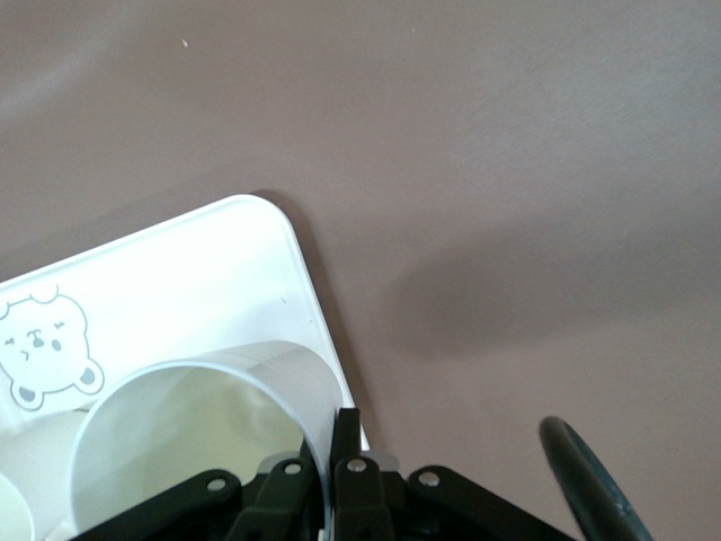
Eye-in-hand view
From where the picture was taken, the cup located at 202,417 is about 18.9 cm away.
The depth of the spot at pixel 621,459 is 27.1 cm.
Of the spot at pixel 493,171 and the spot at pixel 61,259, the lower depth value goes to the spot at pixel 493,171.
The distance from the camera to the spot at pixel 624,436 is 26.9 cm.
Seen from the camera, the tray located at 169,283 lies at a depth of 30.9 cm.
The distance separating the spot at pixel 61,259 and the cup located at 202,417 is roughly 21.9 cm.
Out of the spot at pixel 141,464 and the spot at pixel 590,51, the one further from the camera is the spot at pixel 590,51.
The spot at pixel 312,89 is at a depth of 26.9 cm.
